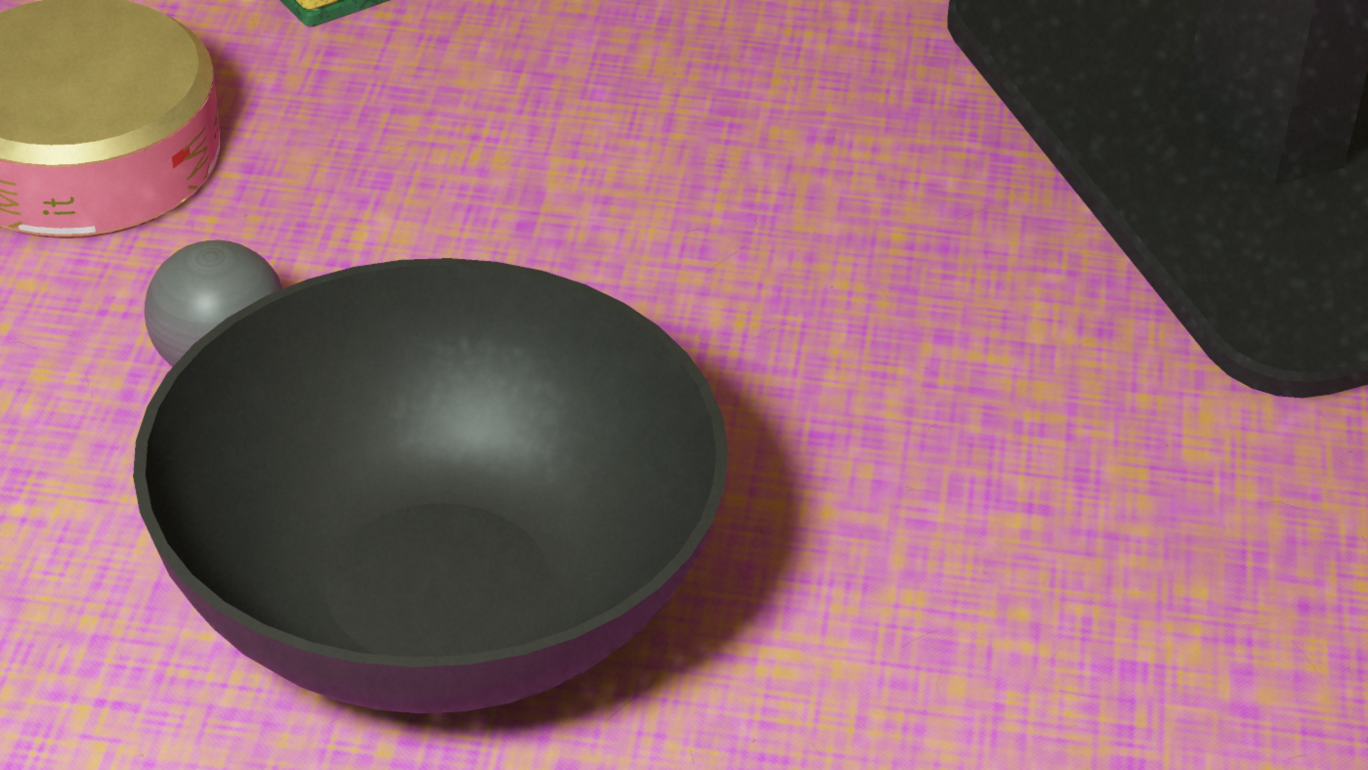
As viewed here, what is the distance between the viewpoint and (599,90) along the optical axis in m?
0.891

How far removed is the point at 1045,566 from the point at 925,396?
72 millimetres

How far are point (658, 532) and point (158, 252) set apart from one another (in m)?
0.202

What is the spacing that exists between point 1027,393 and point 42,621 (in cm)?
28.2

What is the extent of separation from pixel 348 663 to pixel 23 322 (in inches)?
8.45

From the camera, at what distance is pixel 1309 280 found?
81.5 cm

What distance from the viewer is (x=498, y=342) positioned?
2.455 ft

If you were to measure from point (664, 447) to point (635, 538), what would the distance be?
0.025 m

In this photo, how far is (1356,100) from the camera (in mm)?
839

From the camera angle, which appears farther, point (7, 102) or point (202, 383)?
point (7, 102)

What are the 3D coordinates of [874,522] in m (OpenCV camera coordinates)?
(0.052, 0.037, 0.748)

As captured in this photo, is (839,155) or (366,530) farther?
(839,155)

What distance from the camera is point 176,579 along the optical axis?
25.94 inches

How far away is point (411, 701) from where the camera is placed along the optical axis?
649 mm

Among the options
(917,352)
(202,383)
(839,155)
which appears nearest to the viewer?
(202,383)

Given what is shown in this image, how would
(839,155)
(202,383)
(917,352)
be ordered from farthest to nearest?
(839,155) → (917,352) → (202,383)

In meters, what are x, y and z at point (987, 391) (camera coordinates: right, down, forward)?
(0.087, 0.002, 0.789)

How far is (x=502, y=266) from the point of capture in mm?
741

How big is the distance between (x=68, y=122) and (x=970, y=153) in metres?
0.279

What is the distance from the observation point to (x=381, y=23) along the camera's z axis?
915mm

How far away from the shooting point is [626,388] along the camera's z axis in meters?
0.734

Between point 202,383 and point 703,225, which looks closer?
point 202,383

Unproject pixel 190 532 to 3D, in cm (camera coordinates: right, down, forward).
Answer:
(-12.5, 3.7, 69.7)
